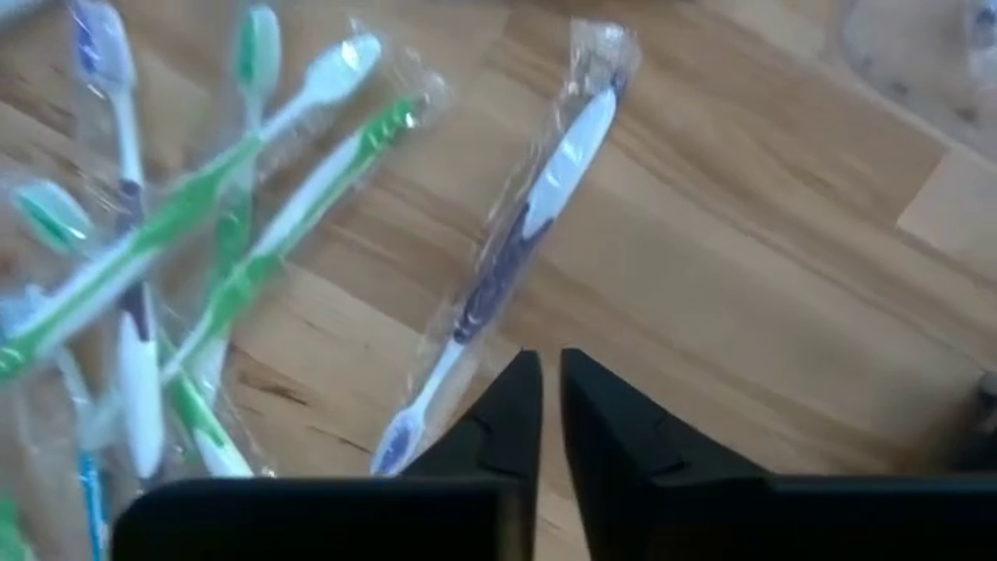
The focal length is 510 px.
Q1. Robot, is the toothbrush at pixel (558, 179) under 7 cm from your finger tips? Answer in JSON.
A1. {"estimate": false}

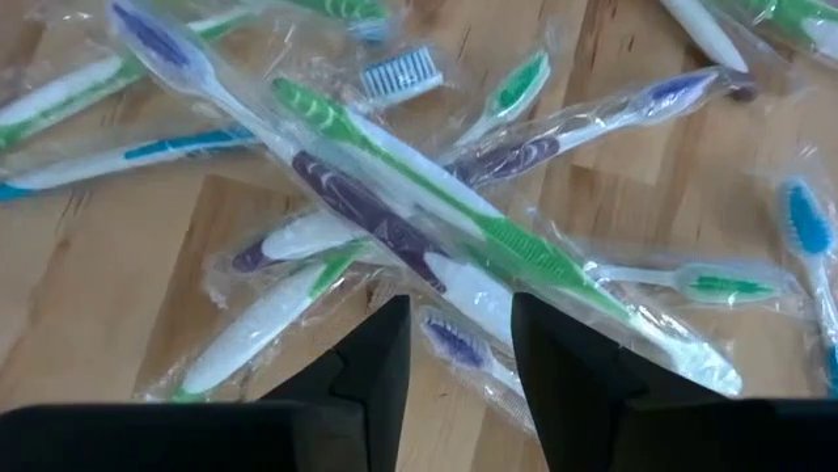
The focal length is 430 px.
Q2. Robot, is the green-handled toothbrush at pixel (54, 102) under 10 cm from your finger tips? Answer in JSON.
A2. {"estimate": false}

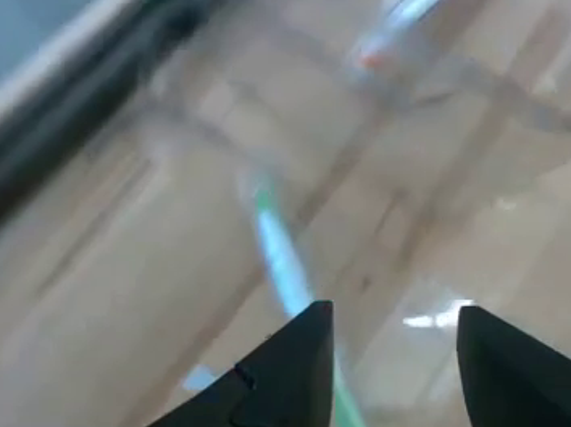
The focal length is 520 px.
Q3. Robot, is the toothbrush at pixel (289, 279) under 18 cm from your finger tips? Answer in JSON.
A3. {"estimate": true}

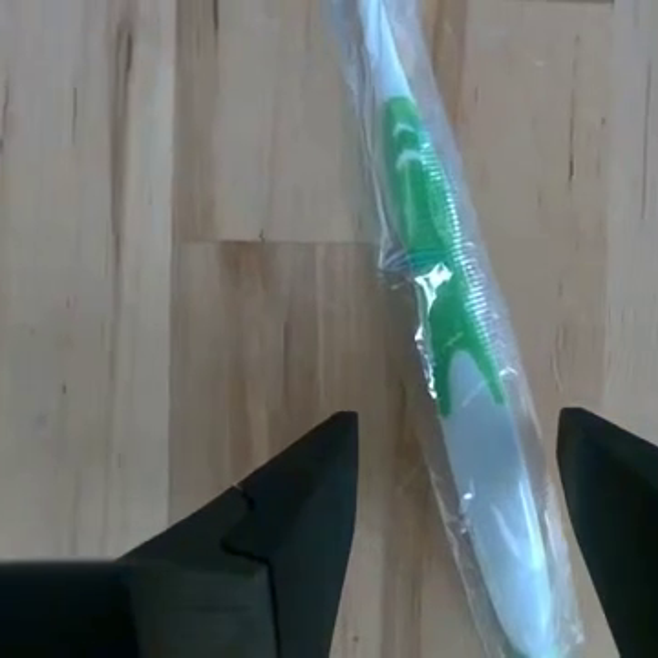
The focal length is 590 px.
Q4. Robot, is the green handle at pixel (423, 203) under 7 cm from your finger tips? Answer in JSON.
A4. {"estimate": true}

